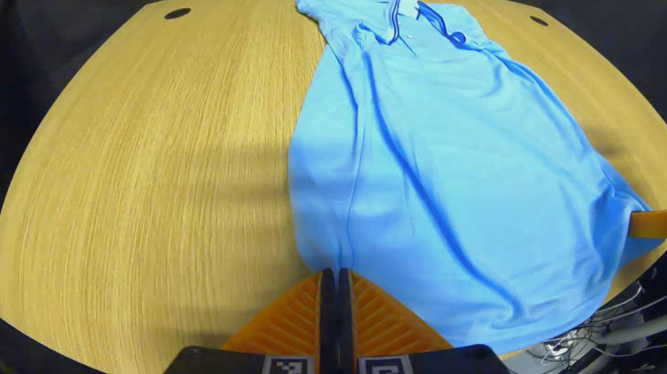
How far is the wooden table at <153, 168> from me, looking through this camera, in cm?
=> 23.9 cm or so.
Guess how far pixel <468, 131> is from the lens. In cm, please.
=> I'd estimate 26.5 cm.
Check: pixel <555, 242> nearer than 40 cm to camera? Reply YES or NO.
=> YES.
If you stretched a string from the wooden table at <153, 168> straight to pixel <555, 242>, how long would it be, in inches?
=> roughly 14.8 in
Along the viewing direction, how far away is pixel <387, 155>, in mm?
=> Pixel <387, 155> sits about 248 mm away.
